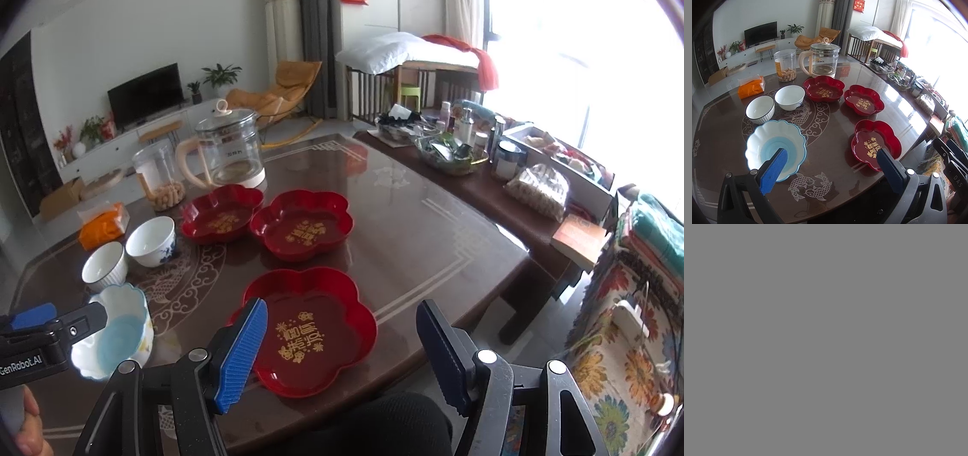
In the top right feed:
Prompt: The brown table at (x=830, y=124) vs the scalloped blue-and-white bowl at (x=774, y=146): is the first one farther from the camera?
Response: yes

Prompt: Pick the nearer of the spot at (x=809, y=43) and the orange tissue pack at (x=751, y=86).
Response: The orange tissue pack at (x=751, y=86) is closest.

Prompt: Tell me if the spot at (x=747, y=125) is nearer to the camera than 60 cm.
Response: yes

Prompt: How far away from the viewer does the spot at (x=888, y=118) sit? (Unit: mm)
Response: 421 mm or so.

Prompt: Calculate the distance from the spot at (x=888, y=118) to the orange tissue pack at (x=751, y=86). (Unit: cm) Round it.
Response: Best guess: 65 cm.

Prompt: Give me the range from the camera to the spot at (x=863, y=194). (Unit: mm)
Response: Looks like 243 mm.

